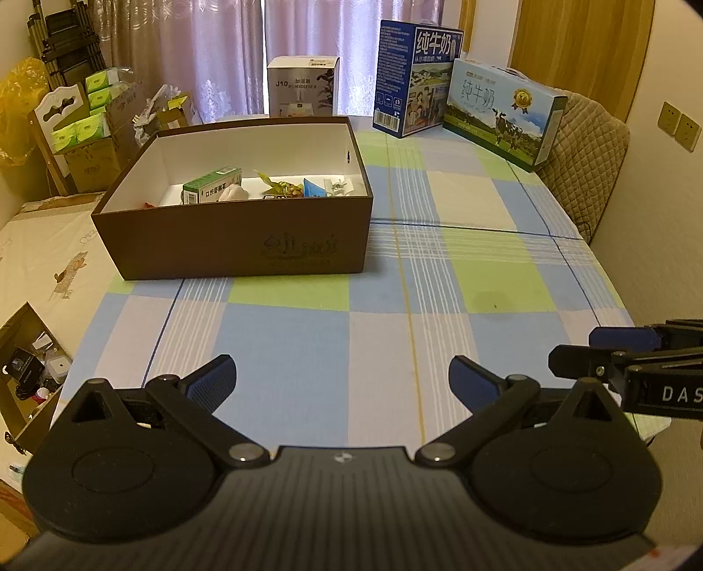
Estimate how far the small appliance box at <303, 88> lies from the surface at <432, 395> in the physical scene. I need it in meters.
0.559m or so.
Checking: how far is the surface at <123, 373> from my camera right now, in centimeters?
Close to 29.0cm.
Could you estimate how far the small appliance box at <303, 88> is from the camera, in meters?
The camera is 0.545m from the small appliance box at <303, 88>.
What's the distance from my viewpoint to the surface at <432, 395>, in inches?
I'd say 11.9in.
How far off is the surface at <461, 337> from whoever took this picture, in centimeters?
Estimated at 34.9cm.
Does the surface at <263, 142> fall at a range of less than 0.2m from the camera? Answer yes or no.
No.
